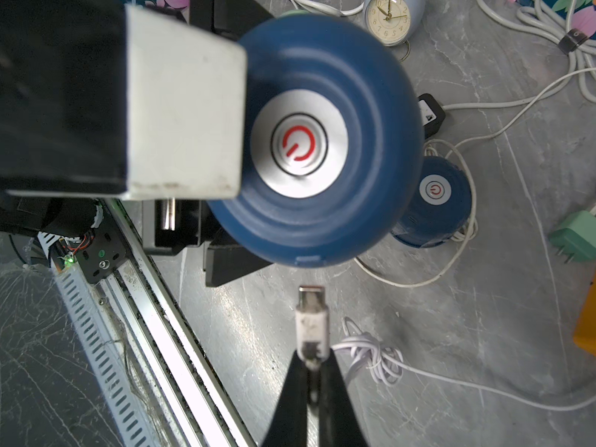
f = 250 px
The distance between the lens and the spot at (496, 295) is thirty-one centimetres.
The charging plug near (310, 315) sits eight centimetres from the camera.
The camera is separated from the spot at (458, 186) by twenty-four centimetres.
In terms of distance to the camera, between the spot at (512, 117) and the spot at (39, 269) the larger belongs to the spot at (39, 269).
By my estimate, the spot at (587, 307) is twenty-nine centimetres from the camera.
